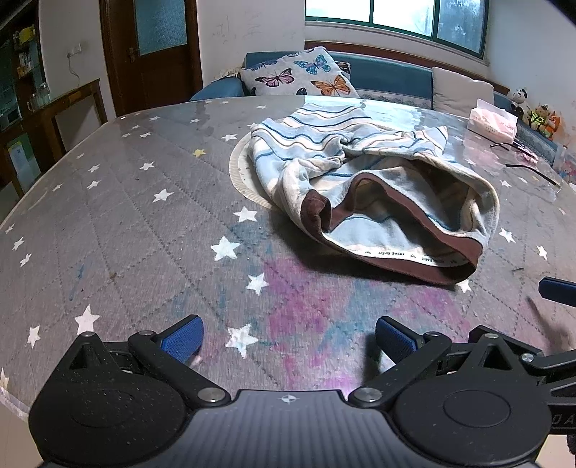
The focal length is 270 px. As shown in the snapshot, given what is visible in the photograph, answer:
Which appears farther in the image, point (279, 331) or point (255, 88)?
point (255, 88)

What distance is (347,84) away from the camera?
1389 mm

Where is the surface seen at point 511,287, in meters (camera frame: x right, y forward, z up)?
(0.200, 0.180, -0.030)

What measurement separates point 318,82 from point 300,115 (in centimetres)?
119.1

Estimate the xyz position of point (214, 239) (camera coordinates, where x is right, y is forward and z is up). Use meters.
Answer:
(-0.063, 0.219, 0.013)

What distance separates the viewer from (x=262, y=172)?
0.896 feet

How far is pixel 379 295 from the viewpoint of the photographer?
0.180 meters

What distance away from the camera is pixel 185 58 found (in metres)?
1.631

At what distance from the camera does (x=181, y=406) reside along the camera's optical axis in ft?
0.181

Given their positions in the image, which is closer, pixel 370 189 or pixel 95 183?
pixel 370 189

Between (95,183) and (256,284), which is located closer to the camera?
(256,284)

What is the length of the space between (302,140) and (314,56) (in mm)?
1501

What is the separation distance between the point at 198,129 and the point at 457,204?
0.409 meters

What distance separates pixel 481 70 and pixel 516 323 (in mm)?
3236

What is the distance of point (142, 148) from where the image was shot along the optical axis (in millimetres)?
375

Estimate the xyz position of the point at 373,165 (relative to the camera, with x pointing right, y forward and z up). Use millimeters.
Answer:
(85, 255, 91)

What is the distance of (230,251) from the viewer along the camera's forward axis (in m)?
0.210

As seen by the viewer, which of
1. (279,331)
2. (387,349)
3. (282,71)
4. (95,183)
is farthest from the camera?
(282,71)

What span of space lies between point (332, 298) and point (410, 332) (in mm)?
76

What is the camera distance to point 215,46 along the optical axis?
4.893 feet

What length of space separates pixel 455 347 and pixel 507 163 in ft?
1.655

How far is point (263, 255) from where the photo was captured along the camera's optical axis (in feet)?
0.676

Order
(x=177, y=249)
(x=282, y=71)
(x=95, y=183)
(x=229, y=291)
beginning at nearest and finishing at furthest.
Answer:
(x=229, y=291) < (x=177, y=249) < (x=95, y=183) < (x=282, y=71)
